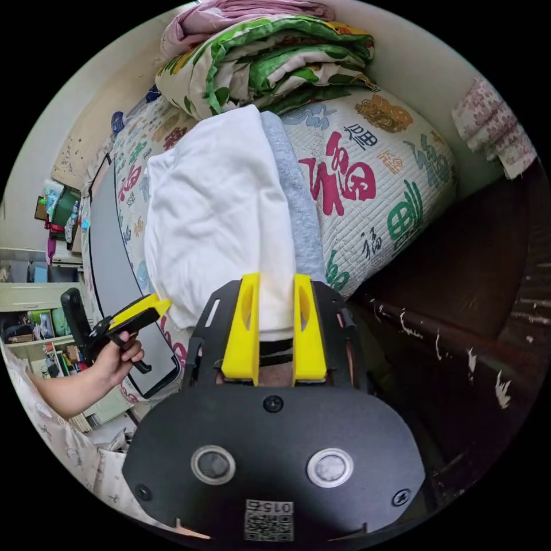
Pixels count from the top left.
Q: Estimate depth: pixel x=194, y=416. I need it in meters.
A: 0.040
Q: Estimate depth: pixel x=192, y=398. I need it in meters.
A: 0.045
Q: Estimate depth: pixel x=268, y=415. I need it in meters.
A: 0.042
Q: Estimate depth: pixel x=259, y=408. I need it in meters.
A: 0.044
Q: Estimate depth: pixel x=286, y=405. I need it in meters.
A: 0.045
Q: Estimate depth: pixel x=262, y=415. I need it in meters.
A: 0.042
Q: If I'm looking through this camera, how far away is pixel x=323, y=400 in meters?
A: 0.045
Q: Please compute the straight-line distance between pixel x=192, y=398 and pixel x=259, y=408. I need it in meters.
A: 0.025
